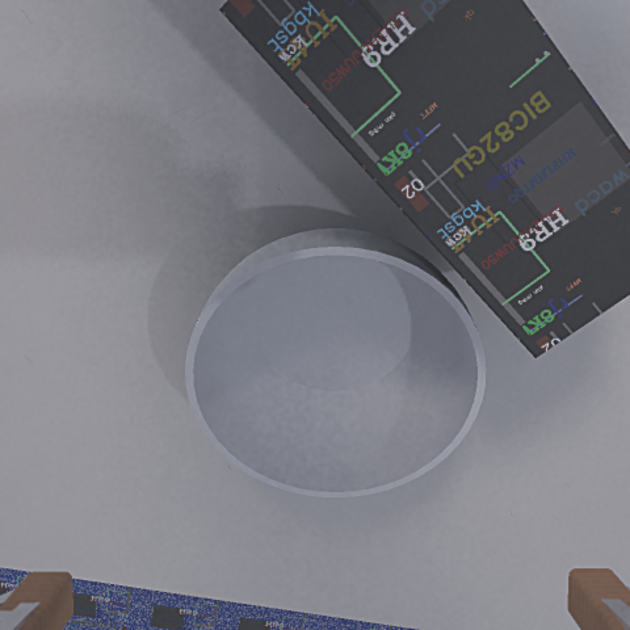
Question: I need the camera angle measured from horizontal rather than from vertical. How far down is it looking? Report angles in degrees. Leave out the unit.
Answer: 61

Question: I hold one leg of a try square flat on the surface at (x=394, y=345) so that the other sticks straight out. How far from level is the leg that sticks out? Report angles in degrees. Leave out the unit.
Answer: 90

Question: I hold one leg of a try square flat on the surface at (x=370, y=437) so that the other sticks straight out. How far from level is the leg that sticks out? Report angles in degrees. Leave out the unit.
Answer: 23

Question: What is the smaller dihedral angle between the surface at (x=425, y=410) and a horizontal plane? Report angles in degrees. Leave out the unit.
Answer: 69

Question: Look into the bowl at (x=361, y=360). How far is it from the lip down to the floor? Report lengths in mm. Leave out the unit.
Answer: 48

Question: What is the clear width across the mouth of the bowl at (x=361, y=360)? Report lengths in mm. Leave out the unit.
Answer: 111

